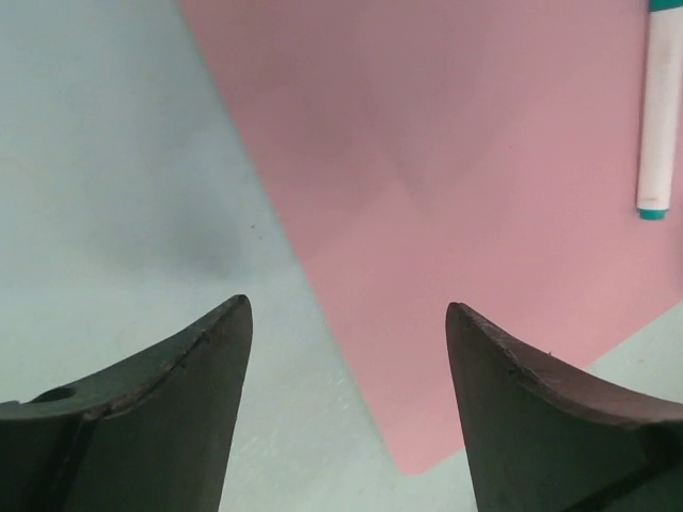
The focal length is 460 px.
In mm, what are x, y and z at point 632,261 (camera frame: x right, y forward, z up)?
(154, 237, -3)

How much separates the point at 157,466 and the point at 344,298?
107 millimetres

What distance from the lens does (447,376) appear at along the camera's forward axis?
0.216 m

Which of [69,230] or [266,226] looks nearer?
[69,230]

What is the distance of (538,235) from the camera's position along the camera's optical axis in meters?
0.206

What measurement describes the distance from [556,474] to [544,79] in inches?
6.17

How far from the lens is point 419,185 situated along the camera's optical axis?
17.4 centimetres

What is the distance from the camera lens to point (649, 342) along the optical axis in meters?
0.270

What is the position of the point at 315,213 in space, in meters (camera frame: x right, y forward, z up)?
(-0.009, 0.163, 0.015)

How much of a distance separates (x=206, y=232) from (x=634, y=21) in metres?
0.189

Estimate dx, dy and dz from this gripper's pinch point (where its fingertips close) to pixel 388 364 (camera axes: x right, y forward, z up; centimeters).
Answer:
(1.9, 5.1, -2.9)

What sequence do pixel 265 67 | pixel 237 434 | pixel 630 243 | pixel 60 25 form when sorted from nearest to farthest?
pixel 60 25 → pixel 265 67 → pixel 237 434 → pixel 630 243

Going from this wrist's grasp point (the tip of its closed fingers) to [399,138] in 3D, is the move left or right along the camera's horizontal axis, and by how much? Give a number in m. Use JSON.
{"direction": "right", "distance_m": 0.019}

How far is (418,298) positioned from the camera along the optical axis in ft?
0.633

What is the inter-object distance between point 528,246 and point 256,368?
0.130 m

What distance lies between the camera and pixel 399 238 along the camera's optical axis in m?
0.179

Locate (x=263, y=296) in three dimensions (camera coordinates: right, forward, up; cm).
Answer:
(-2.8, 16.7, -1.5)

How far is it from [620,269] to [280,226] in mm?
185

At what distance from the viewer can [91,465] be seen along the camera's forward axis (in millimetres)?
61

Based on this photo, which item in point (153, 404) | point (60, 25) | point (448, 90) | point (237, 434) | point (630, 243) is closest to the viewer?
point (153, 404)

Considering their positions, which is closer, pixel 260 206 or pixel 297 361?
pixel 260 206

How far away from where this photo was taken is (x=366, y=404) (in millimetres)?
204

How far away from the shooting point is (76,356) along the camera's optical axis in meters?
0.151

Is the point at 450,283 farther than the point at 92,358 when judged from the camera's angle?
Yes

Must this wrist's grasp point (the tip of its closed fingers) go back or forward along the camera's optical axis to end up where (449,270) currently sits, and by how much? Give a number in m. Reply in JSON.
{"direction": "forward", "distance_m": 0.045}

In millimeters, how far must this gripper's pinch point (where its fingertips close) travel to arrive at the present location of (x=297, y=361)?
45

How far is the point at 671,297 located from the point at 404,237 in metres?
0.190
